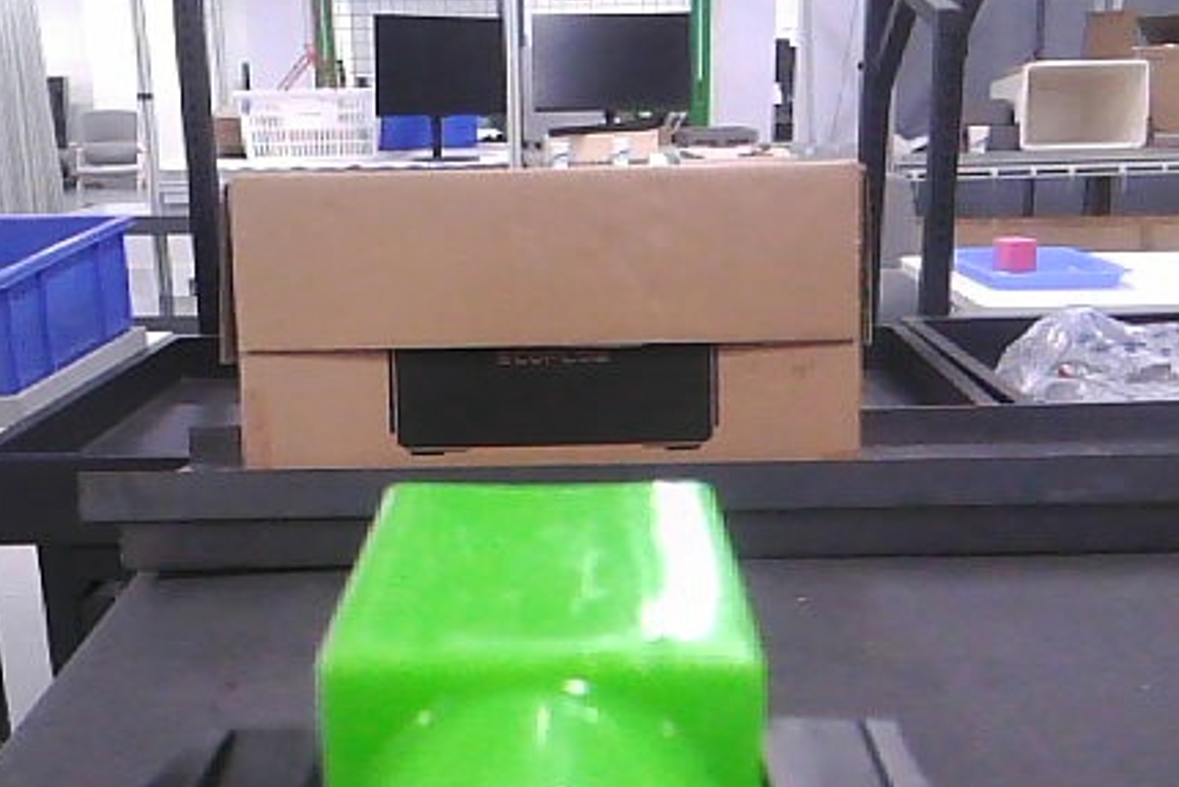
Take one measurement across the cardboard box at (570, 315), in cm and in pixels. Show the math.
Real size: about 45.2 cm
Opposite edges: (236, 321), (855, 311)
Size in the image = sqrt((855 - 236)^2 + (321 - 311)^2) = 619 px
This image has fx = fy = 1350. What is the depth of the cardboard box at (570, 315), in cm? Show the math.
Depth = focal length * real size / size in the image = 1350 * 45.2 / 619 = 98.6 cm
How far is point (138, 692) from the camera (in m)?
0.843
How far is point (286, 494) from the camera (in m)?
0.993
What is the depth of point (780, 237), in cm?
98.6
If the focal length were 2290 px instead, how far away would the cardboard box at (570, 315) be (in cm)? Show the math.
Depth = focal length * real size / size in the image = 2290 * 45.2 / 619 = 167.2 cm
